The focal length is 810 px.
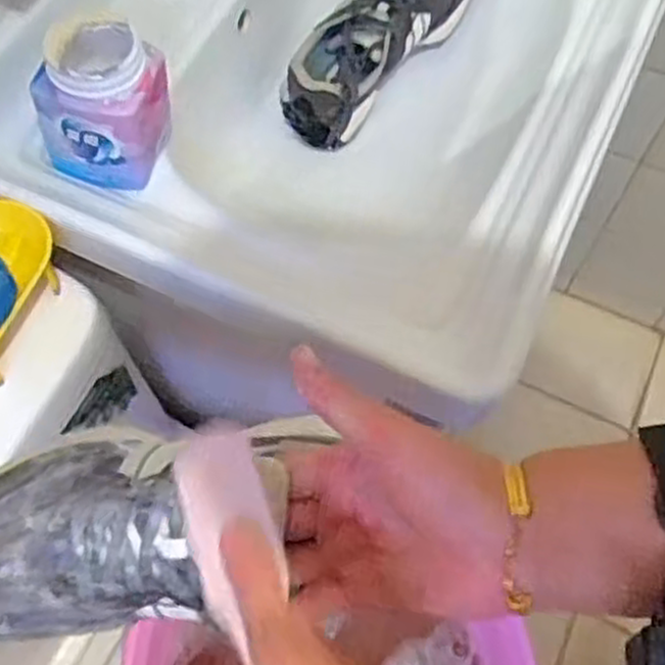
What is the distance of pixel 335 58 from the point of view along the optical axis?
80.6 cm

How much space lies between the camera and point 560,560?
342 mm

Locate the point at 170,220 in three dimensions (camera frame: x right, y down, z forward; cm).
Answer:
(-13.1, -9.1, 64.3)

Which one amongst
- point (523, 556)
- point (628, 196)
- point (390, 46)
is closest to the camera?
point (523, 556)

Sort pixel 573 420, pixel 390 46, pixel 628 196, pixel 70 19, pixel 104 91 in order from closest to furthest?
pixel 104 91 → pixel 70 19 → pixel 390 46 → pixel 628 196 → pixel 573 420

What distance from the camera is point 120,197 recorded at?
2.143 ft

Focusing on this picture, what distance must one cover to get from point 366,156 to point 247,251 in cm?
23.9

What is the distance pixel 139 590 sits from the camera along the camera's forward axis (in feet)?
1.304

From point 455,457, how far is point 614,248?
1.055 m

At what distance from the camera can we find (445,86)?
864mm

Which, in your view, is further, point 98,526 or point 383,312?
point 383,312

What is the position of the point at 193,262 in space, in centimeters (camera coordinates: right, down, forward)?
(-10.5, -5.3, 60.2)

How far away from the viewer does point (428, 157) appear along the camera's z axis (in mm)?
834

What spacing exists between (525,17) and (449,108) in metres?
0.120

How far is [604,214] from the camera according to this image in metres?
1.264

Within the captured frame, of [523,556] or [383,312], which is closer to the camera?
[523,556]

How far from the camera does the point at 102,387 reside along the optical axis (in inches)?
26.92

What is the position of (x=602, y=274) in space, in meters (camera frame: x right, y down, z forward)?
(0.444, -0.099, 1.379)

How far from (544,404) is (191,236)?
37.27 inches

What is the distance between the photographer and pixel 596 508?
1.090ft

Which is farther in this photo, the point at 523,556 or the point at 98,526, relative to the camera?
the point at 98,526

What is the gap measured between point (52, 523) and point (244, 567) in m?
0.122

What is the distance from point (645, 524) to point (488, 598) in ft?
0.239
